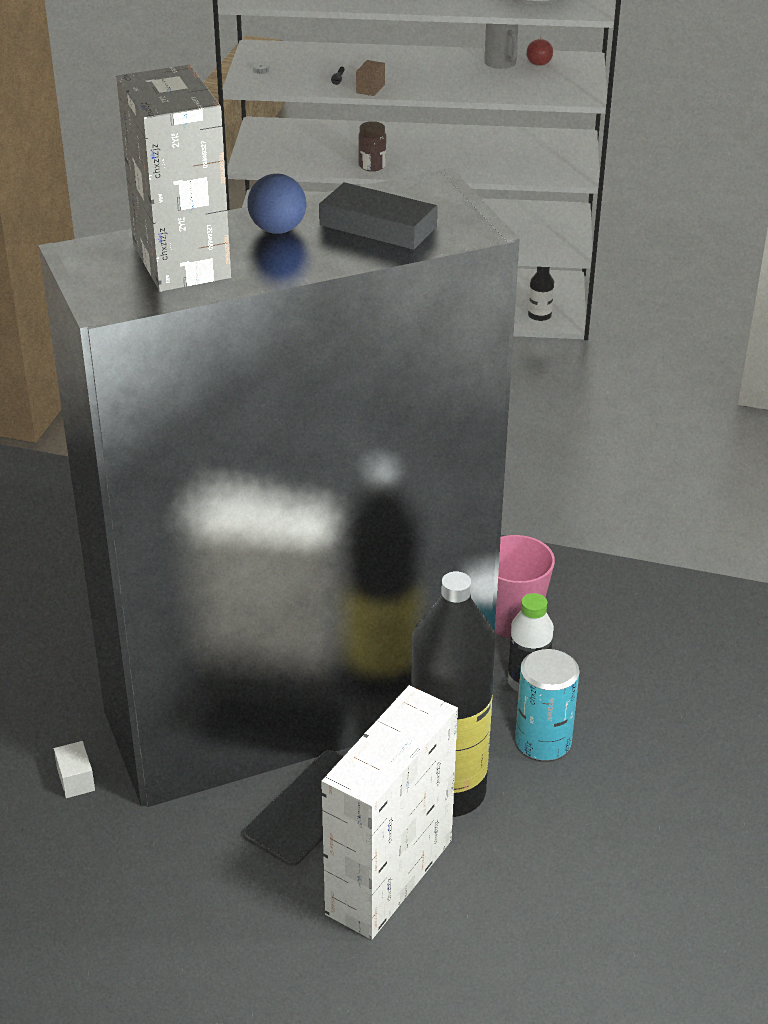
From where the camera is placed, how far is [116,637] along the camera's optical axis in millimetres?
1720

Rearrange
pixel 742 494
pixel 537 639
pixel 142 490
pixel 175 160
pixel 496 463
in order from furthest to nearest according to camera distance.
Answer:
pixel 742 494 > pixel 537 639 > pixel 496 463 > pixel 142 490 > pixel 175 160

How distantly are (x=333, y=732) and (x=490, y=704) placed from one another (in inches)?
8.63

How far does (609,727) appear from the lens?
6.429 ft

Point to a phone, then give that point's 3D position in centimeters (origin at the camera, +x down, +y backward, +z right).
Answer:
[294, 815], at (33.8, -184.0, -10.0)

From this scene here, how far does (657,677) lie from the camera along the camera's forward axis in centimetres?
202.6

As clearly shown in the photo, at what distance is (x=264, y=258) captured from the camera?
156.5 cm

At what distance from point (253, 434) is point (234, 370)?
0.261 feet

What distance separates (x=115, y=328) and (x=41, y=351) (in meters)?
2.089

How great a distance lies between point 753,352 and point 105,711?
2066 millimetres

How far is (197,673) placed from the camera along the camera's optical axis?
1.767 meters

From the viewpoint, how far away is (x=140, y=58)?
514.7cm

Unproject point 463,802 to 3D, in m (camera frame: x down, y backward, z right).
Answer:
(0.323, -1.839, 0.088)

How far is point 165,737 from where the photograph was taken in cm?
180.5

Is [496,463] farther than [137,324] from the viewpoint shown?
Yes

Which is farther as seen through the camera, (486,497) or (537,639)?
(537,639)

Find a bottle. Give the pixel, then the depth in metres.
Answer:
(459, 680), 1.718 metres

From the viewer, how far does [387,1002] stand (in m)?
1.660

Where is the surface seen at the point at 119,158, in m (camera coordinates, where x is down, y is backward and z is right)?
(-0.986, -4.613, -0.737)
